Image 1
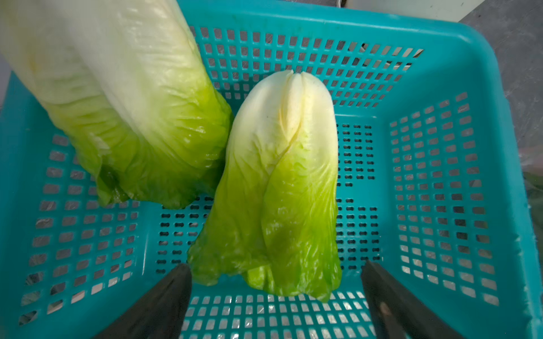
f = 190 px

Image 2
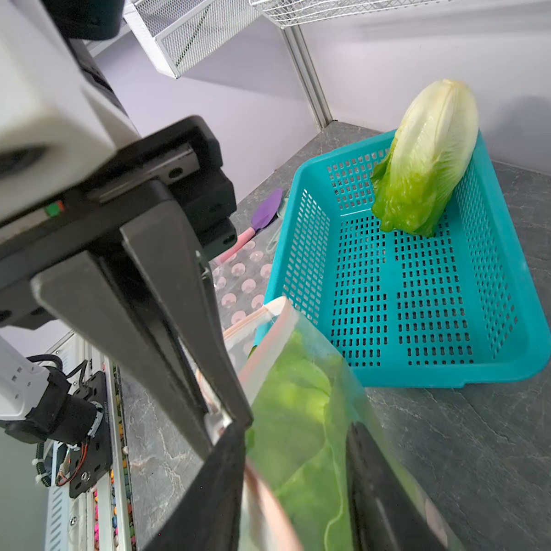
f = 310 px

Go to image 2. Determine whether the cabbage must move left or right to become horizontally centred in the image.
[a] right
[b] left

[b] left

